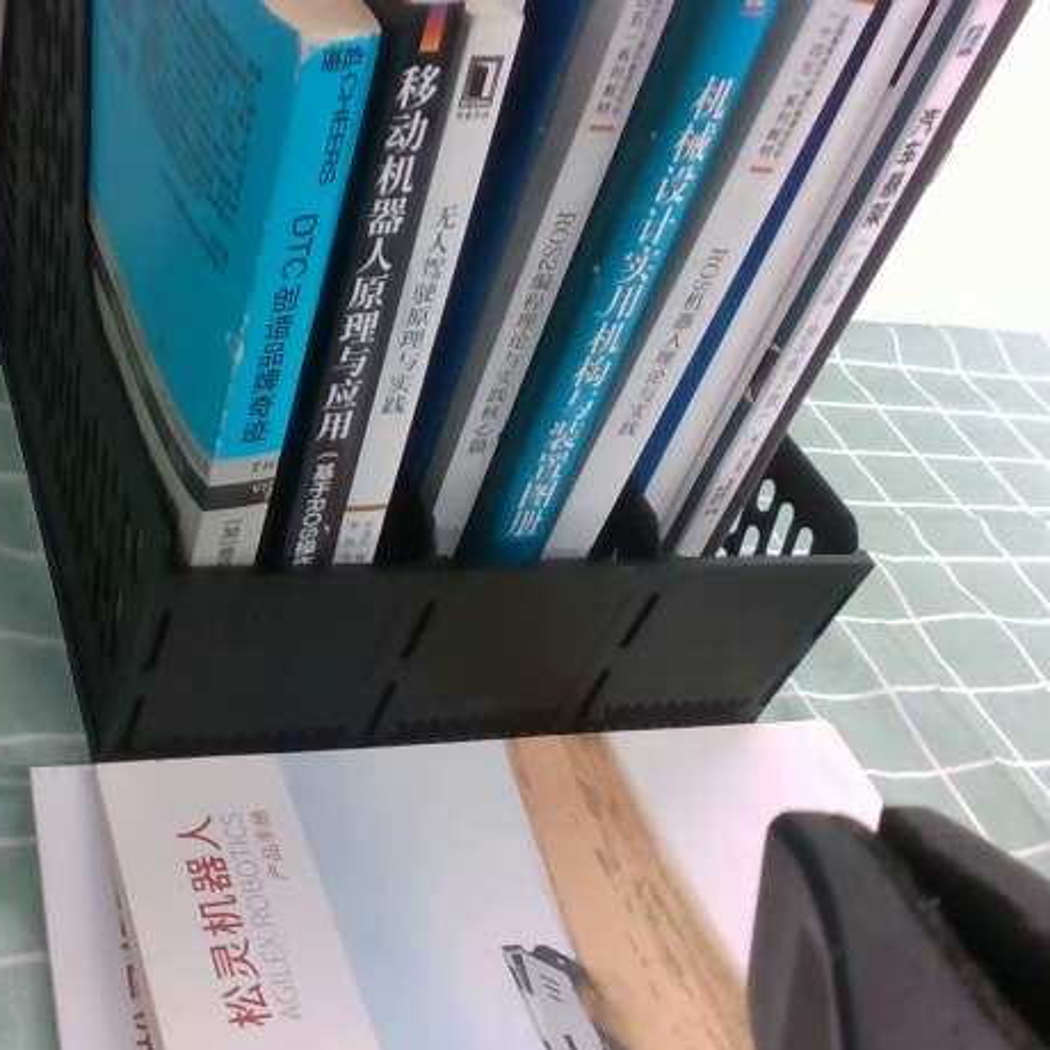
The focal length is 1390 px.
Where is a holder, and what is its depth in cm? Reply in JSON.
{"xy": [224, 660], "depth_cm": 40.9}
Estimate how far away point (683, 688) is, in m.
0.506
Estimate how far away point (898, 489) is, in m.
0.741
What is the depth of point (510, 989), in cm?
42.0
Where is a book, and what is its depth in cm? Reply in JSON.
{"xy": [711, 44], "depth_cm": 31.8}
